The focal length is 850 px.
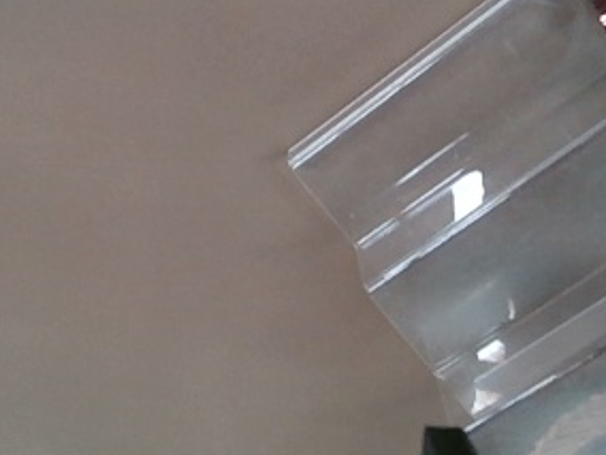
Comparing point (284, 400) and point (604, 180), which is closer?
point (604, 180)

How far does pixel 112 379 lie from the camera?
0.662m

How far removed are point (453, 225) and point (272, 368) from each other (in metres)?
0.177

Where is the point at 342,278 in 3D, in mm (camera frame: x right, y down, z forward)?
(28, 37, 626)

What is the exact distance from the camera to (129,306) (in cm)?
63.5

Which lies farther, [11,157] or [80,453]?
[80,453]

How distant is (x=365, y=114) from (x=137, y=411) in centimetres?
29.7

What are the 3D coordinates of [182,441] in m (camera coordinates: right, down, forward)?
(-0.096, 0.167, 0.685)

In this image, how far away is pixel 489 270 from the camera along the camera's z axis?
0.622 m

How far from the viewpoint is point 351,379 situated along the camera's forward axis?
2.166ft

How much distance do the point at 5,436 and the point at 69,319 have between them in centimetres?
12.4

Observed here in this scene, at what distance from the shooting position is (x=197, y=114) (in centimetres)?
57.5

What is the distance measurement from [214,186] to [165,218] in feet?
0.144

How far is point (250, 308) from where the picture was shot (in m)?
0.634

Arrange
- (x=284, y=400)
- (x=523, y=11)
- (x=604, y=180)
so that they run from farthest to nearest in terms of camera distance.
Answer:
(x=284, y=400) > (x=604, y=180) > (x=523, y=11)

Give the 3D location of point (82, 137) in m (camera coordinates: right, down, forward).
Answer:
(-0.154, -0.062, 0.581)

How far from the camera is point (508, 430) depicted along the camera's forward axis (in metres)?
0.609

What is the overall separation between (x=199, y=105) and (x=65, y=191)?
0.386ft

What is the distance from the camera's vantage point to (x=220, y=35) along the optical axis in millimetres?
554

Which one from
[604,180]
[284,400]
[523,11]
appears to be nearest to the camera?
[523,11]

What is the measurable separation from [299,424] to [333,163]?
8.51 inches

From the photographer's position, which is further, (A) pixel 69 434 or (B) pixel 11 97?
(A) pixel 69 434

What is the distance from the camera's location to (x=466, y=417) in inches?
26.59
